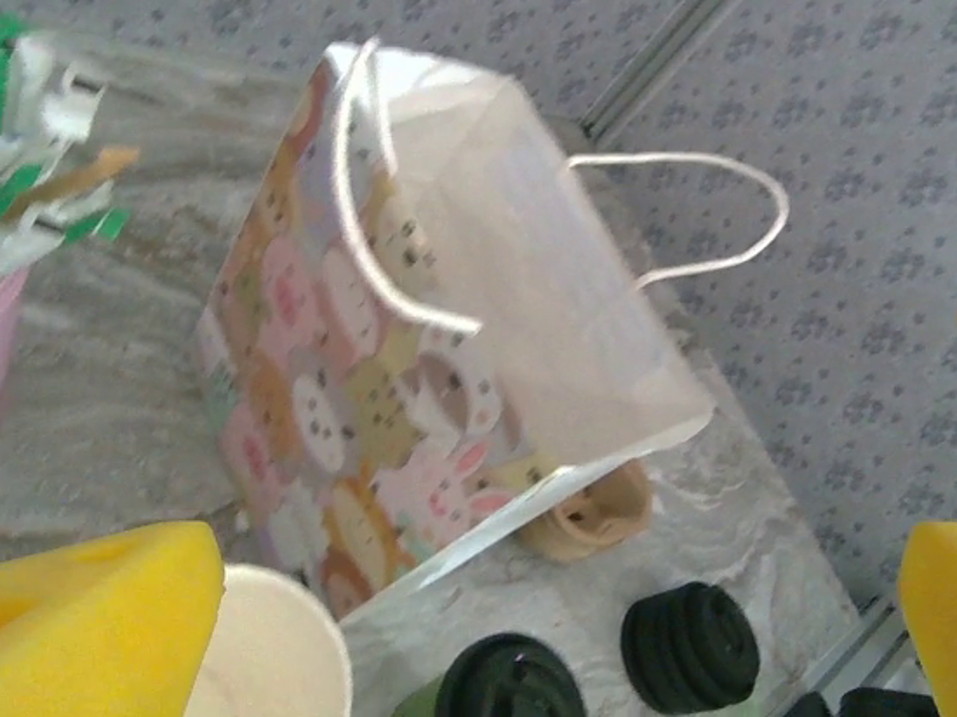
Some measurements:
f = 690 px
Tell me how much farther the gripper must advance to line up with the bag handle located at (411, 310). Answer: The axial distance from the jaws to the bag handle located at (411, 310) is 12.0 centimeters.
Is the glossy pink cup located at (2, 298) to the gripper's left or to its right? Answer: Relative to the end effector, the glossy pink cup located at (2, 298) falls on the left.
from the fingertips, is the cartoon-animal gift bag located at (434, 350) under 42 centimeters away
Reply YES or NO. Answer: YES
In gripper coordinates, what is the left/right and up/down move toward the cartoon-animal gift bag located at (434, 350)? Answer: To center the cartoon-animal gift bag located at (434, 350) on the tool axis, the gripper moves 4.9 centimeters left and 6.3 centimeters down.
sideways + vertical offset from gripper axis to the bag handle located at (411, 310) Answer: Aligning the claw with the bag handle located at (411, 310) in the gripper's own frame takes 4.5 centimeters left and 2.1 centimeters down.
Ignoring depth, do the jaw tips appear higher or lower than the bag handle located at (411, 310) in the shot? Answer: In the shot, the jaw tips appear lower than the bag handle located at (411, 310).
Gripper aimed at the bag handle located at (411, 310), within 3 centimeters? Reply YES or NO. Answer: NO
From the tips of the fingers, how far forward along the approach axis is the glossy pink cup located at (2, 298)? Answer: The glossy pink cup located at (2, 298) lies ahead of the gripper tips, along the gripper axis, by 18.0 centimeters.
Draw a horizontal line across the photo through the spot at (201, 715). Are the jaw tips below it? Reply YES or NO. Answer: NO.
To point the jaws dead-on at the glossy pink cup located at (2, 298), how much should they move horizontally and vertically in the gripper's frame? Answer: To line the gripper up with the glossy pink cup located at (2, 298) in its own frame, it should move 22.8 centimeters left and 4.6 centimeters down.
